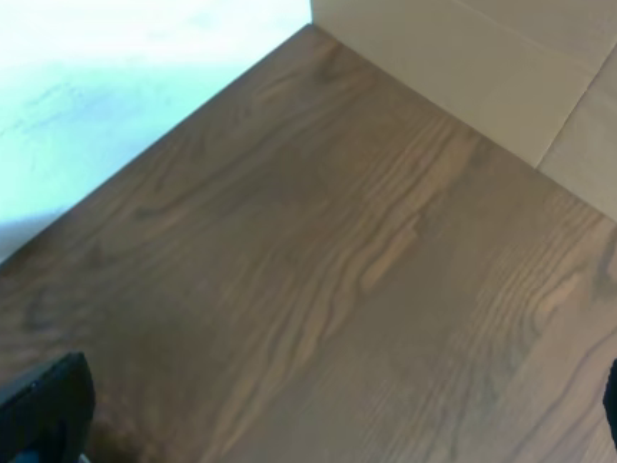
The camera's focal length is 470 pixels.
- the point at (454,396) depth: 485 millimetres.
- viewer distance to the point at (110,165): 629 millimetres.
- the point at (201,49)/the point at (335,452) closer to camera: The point at (335,452).
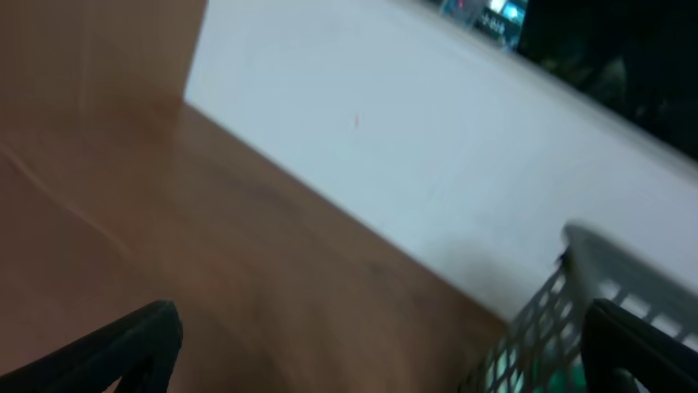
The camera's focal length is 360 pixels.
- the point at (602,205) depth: 553 millimetres.
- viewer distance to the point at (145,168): 547 millimetres.
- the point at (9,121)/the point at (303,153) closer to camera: The point at (9,121).
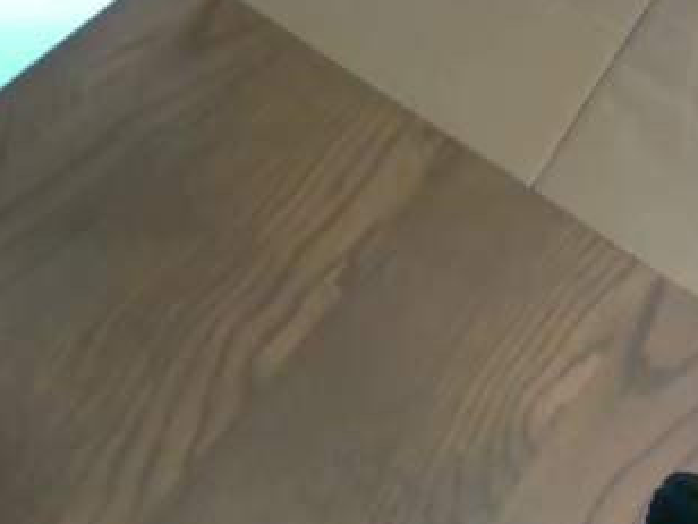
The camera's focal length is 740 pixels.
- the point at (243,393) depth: 533 millimetres.
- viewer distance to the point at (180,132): 629 millimetres.
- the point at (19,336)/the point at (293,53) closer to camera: The point at (19,336).
